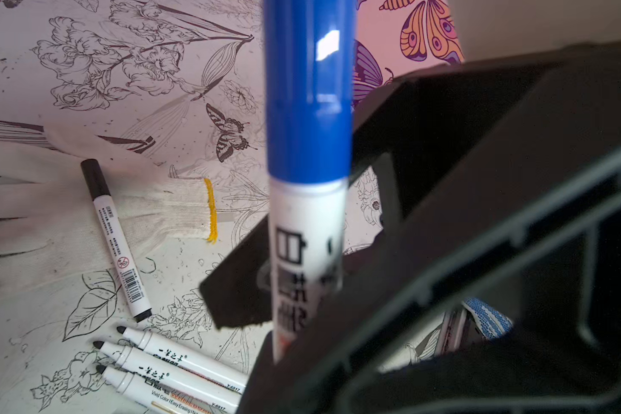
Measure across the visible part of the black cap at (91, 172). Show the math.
Physical size ≈ 3.3 cm
Opposite edges: (87, 159), (100, 195)
Size in the image = √((100 − 87)² + (195 − 159)²) = 38 px
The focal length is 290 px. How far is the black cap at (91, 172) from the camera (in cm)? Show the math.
Distance = focal length × physical size / size in the image = 290 × 3.3 / 38 = 25.2 cm
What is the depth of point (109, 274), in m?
0.240
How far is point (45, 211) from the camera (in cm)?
23.0
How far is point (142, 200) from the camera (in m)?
0.276
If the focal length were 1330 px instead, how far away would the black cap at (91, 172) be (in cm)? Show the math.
Distance = focal length × physical size / size in the image = 1330 × 3.3 / 38 = 115.5 cm
